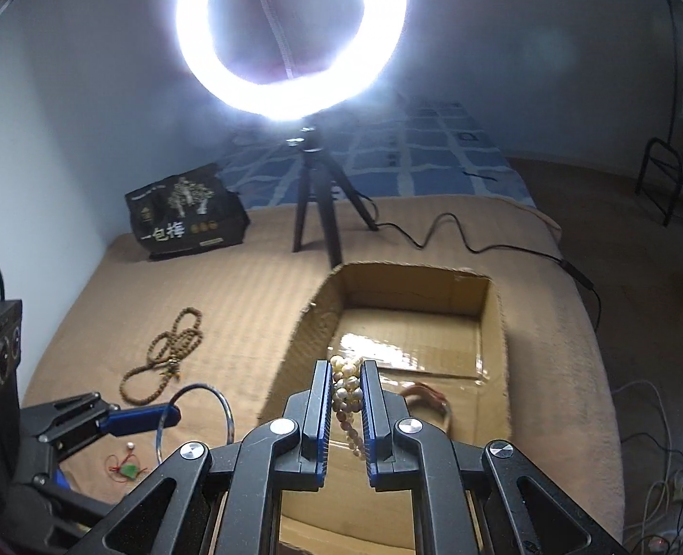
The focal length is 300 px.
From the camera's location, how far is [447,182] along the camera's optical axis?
55.9cm

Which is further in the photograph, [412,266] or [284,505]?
[412,266]

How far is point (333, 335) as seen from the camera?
1.026ft

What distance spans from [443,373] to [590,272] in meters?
0.86

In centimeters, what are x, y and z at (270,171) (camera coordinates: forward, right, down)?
(76.9, -19.8, -29.6)

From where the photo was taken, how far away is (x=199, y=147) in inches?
37.71

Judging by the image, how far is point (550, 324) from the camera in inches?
10.90

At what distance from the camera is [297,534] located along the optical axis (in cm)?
15.2

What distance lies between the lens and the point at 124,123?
1.992ft

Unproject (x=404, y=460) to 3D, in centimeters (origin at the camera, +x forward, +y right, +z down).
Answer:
(6.7, 1.7, 4.9)

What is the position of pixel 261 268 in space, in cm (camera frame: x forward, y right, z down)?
(43.9, -12.2, -1.5)

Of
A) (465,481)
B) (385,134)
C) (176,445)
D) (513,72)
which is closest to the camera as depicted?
(465,481)

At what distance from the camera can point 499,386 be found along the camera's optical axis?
19.3 cm

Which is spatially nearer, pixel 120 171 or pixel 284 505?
pixel 284 505

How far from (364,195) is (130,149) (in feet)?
2.33

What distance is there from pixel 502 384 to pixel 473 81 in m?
1.55

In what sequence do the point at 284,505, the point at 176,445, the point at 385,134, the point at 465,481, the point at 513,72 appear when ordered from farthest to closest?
the point at 513,72 → the point at 385,134 → the point at 176,445 → the point at 284,505 → the point at 465,481

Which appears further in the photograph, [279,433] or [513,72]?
[513,72]

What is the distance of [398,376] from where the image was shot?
0.27 m

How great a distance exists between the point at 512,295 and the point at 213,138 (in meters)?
1.17

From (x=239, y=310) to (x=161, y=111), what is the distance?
0.84 metres

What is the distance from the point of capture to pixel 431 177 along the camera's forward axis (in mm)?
588

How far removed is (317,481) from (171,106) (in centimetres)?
112.7
